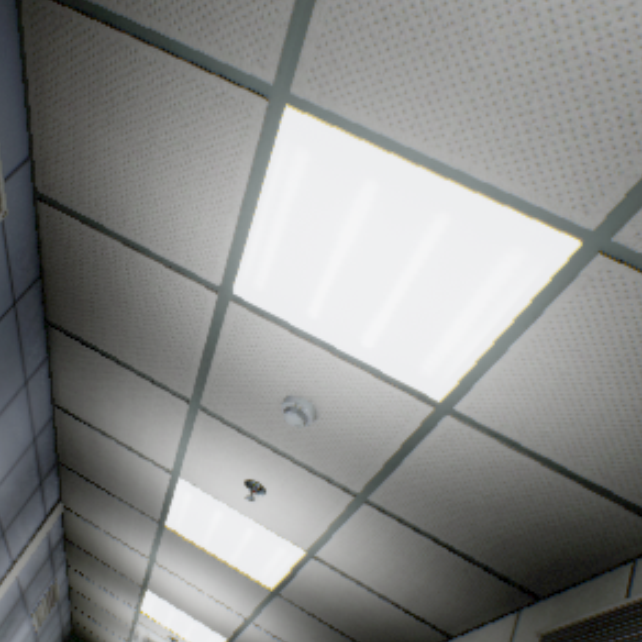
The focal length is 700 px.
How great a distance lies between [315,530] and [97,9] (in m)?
3.10

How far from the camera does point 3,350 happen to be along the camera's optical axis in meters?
3.48

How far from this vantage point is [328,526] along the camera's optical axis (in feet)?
13.6

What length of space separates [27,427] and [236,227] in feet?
8.38

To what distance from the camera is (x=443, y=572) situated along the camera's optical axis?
12.9 ft

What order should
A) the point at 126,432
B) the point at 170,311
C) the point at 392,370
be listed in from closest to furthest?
the point at 392,370 < the point at 170,311 < the point at 126,432

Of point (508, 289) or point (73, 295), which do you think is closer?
point (508, 289)

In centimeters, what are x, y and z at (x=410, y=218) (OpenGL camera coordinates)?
(25, 32, -236)

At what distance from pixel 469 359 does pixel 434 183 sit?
0.75 meters

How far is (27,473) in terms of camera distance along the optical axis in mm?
4815

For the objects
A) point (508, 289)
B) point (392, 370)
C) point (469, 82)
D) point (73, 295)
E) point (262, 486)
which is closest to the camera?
point (469, 82)

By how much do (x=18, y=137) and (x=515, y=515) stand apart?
2669 mm

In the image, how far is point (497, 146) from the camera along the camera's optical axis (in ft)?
6.83

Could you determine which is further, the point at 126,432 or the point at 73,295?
the point at 126,432

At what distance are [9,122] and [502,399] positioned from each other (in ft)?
7.07

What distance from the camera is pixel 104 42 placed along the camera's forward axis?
2302 mm

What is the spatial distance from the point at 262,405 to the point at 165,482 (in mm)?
1586

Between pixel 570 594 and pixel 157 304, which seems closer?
pixel 157 304

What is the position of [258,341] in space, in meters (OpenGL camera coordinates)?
(-0.30, -0.10, -3.13)

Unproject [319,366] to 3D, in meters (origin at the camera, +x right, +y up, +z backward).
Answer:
(-0.03, -0.20, -3.08)

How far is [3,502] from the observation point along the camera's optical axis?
4601 millimetres

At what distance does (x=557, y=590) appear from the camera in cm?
361

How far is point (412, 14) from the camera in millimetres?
1910
